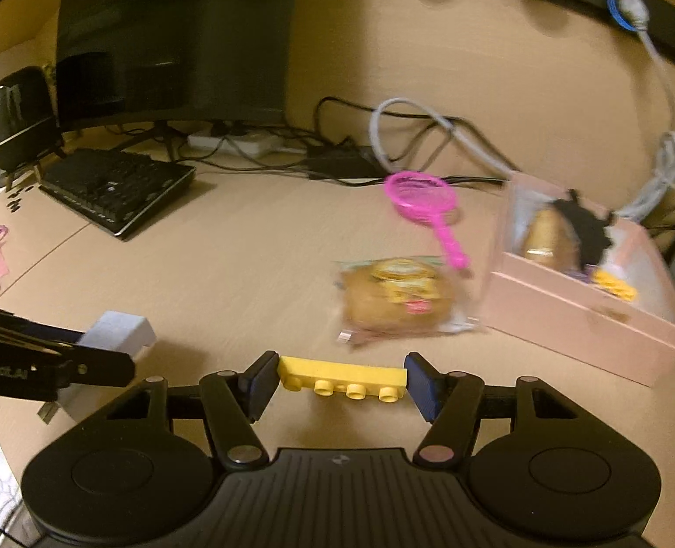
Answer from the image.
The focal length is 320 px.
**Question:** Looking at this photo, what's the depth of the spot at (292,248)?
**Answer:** 311 mm

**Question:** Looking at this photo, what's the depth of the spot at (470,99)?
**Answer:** 368 mm

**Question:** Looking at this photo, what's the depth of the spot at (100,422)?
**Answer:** 54 mm

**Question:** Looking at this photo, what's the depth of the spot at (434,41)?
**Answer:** 341 mm

